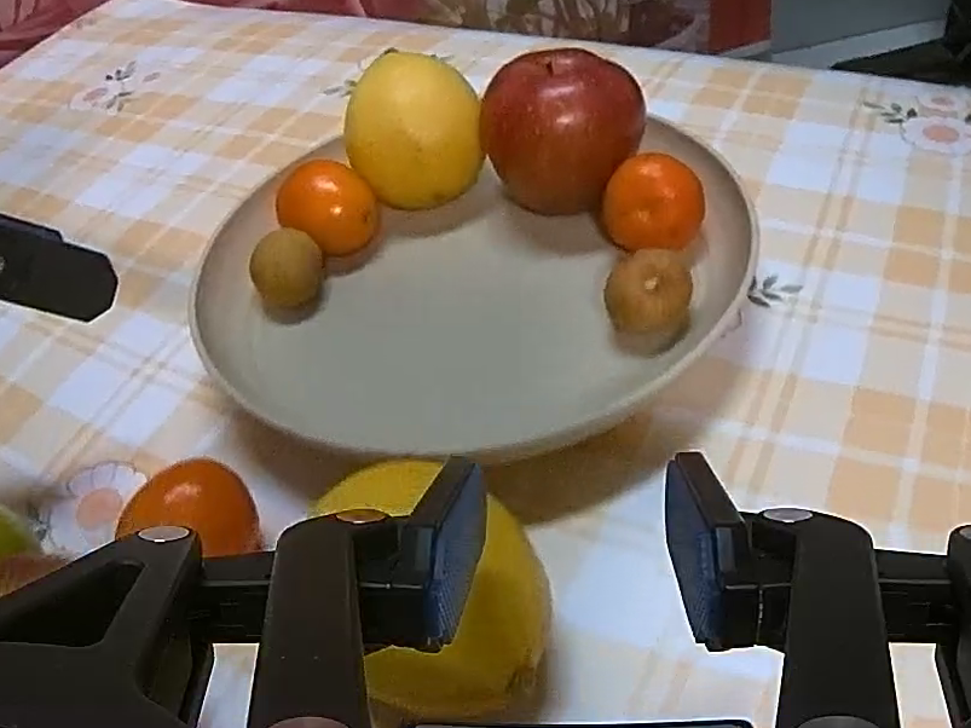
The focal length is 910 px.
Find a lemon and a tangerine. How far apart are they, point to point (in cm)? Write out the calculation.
Lemon: at (411, 125), depth ~ 32.9 cm
Tangerine: at (653, 201), depth ~ 30.6 cm
Offset across the image ~ 9.2 cm
Depth offset = 32.9 - 30.6 = 2.3 cm
Straight-line distance = sqrt(offset across the image**2 + depth offset**2) = sqrt(9.2**2 + 2.3**2) = 9.5 cm
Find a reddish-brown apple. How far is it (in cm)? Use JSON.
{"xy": [559, 109], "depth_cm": 30.9}
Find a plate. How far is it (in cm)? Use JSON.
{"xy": [458, 338], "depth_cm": 29.9}
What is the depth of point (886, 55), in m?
1.353
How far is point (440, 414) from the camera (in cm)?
27.3
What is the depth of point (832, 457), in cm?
24.9
